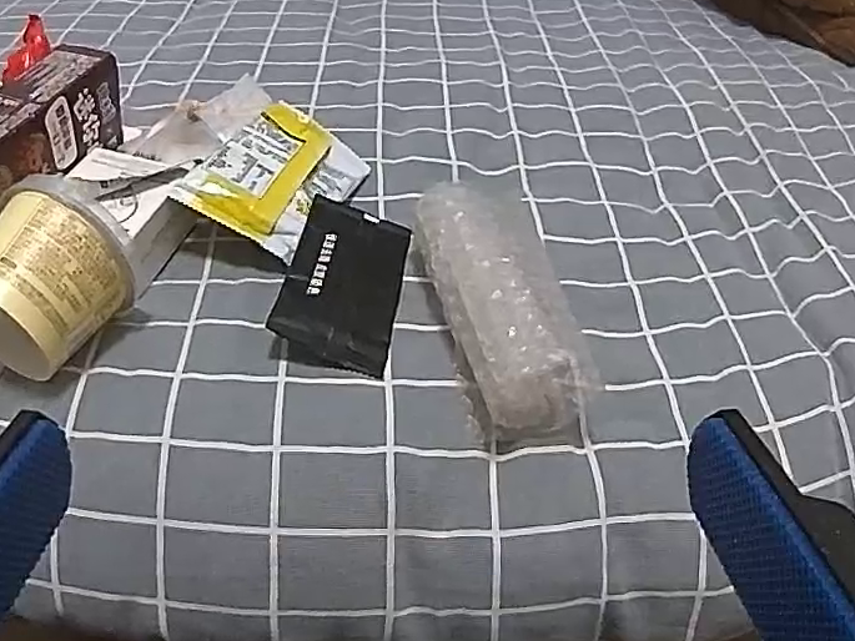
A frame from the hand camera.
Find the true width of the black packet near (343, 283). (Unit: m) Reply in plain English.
To grasp the black packet near (343, 283), the gripper must open about 0.061 meters.
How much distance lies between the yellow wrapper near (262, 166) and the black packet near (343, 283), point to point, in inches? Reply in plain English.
The straight-line distance between the yellow wrapper near (262, 166) and the black packet near (343, 283) is 3.6 inches.
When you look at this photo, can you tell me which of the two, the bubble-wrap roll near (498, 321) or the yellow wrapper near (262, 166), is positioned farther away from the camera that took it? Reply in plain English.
Of the pair the bubble-wrap roll near (498, 321) and the yellow wrapper near (262, 166), the one farther out is the yellow wrapper.
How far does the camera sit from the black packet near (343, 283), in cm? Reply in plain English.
The range from the camera to the black packet near (343, 283) is 39.3 centimeters.
